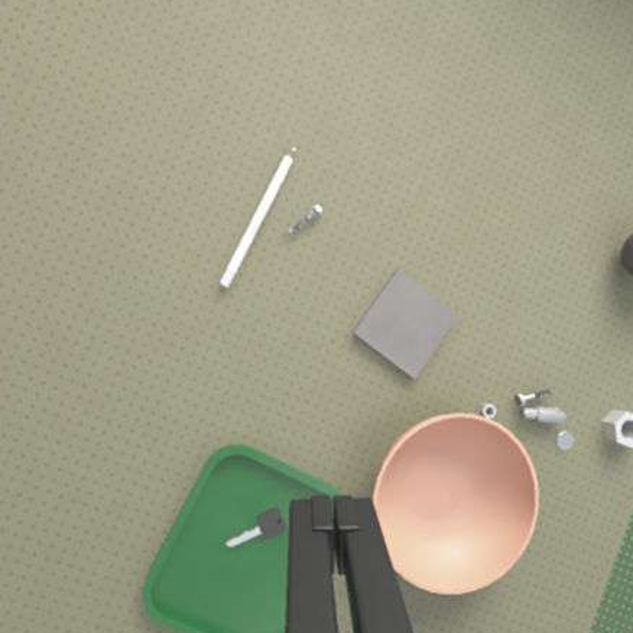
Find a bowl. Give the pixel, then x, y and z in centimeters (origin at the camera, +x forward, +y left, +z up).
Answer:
(455, 502), at (41.5, -13.3, -17.9)

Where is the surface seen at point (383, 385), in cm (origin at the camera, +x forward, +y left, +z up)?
(41.3, -6.3, -6.6)

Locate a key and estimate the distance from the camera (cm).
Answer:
[263,526], 37.2 cm

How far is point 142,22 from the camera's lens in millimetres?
392

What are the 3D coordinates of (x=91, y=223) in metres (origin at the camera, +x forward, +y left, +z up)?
(0.369, 0.188, 0.076)

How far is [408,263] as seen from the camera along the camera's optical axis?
42.8 centimetres

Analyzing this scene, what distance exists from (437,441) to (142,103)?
0.40 m

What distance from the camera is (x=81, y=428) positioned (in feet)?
1.16

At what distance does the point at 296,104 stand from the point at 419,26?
147 millimetres

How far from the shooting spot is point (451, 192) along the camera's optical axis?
443mm

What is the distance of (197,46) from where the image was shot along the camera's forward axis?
40.0 cm

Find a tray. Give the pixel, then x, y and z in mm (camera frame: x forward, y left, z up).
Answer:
[223, 575], at (364, 81, -226)

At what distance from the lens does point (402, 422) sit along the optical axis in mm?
414

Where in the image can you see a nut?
[483, 411]

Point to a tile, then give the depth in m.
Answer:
[403, 324], 0.415 m

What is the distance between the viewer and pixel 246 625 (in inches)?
14.36

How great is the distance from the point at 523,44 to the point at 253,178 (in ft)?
1.02

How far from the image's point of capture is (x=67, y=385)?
353 mm

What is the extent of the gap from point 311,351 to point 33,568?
291mm

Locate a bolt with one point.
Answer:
[307,218]
